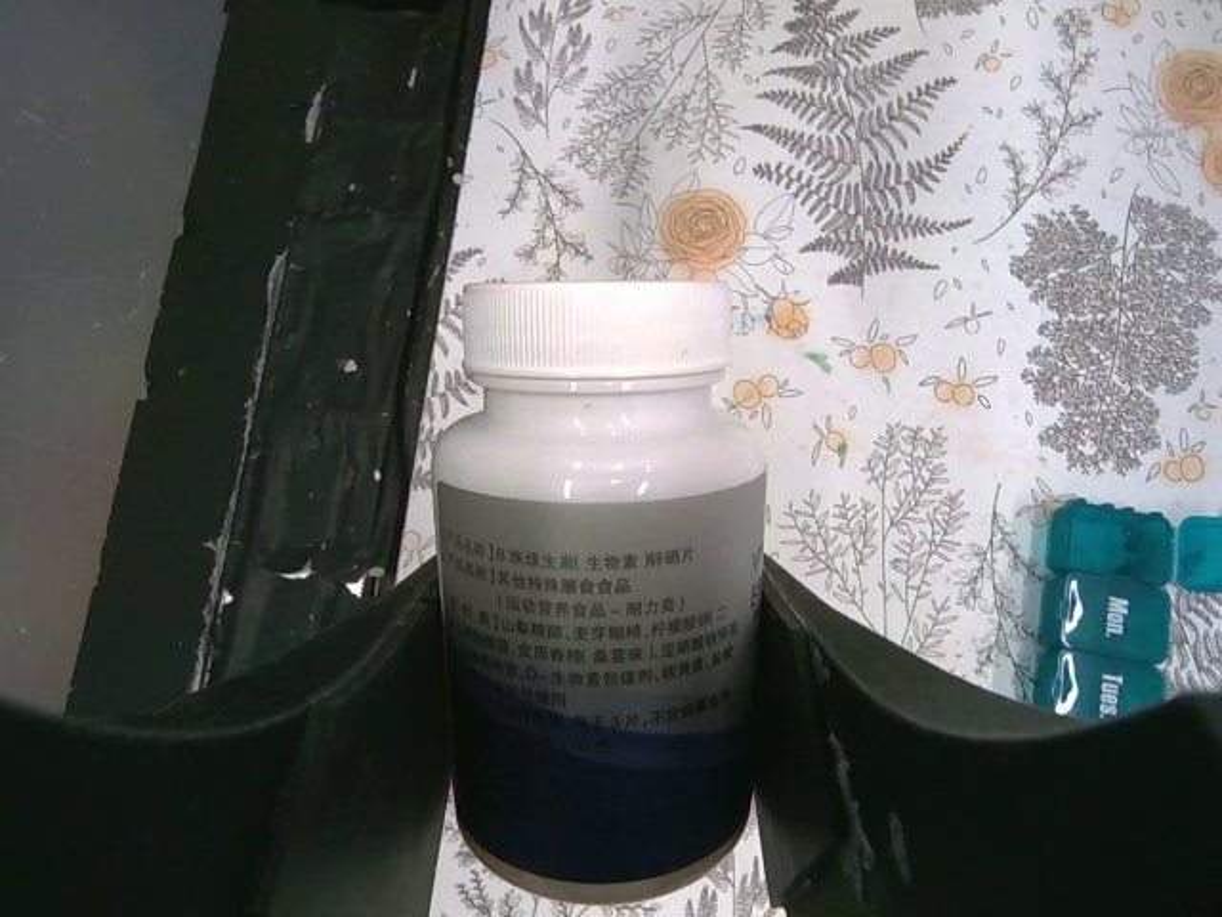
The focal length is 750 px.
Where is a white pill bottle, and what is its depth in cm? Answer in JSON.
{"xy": [598, 499], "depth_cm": 9.2}
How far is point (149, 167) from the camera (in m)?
0.360
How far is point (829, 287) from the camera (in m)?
0.330
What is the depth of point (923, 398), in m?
0.318
